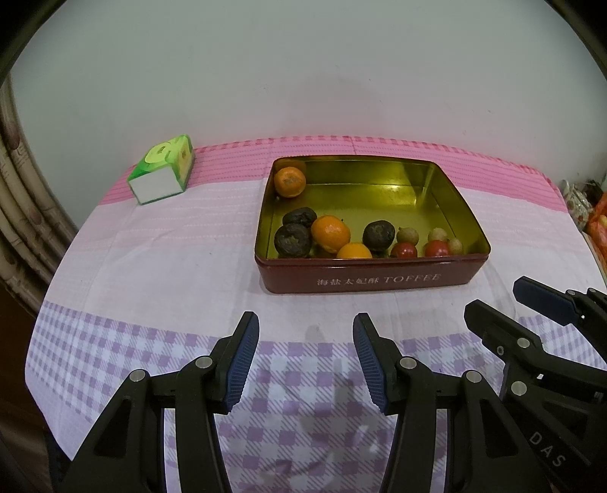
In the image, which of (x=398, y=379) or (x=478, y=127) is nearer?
(x=398, y=379)

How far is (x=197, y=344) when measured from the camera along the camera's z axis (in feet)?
0.638

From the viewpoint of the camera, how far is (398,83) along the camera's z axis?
337 mm

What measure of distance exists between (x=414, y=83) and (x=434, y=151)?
0.152m

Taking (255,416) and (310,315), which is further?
(310,315)

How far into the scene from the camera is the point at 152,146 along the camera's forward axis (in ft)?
1.444

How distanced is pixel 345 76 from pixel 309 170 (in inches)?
9.16

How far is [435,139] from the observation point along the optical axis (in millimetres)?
417

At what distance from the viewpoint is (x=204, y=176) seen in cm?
38.1

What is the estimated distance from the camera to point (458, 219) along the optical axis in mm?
247

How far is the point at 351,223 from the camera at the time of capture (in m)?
0.281

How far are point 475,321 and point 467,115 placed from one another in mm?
507

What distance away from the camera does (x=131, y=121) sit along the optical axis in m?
0.377

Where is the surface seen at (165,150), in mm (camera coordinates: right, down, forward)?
(-249, -190, 333)

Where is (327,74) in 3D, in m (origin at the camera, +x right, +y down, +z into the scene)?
(0.043, -0.344, 0.340)

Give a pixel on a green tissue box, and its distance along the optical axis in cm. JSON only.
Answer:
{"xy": [163, 175], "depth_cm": 31.7}

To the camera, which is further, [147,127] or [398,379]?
[147,127]

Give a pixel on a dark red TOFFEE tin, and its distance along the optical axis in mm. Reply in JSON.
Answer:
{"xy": [379, 281], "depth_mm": 208}

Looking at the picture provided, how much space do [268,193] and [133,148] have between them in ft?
1.585
